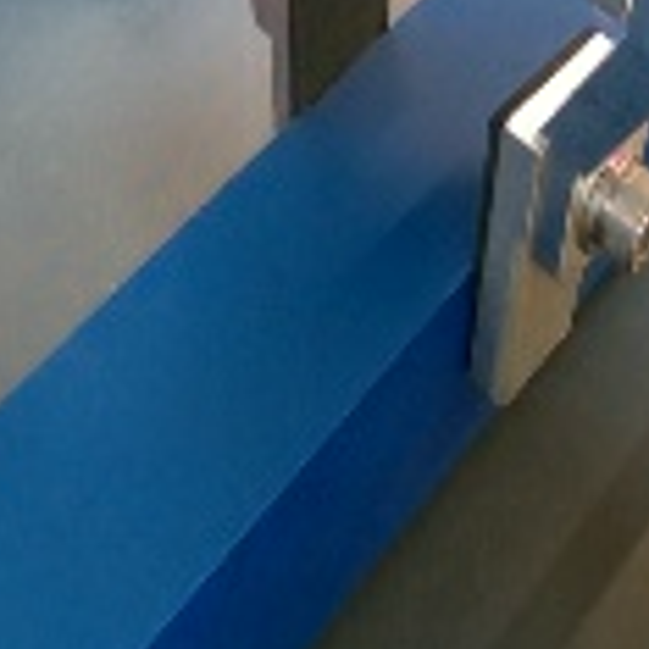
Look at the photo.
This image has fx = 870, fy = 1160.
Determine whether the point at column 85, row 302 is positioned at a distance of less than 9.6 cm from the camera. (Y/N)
N.

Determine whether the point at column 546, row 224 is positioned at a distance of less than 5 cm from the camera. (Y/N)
N.

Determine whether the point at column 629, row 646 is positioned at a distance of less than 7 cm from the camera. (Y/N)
N.

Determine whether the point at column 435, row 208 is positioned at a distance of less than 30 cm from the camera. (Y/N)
Y.

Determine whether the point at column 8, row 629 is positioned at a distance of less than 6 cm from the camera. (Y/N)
N.

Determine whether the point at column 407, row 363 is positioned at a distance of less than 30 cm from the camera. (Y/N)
Y.

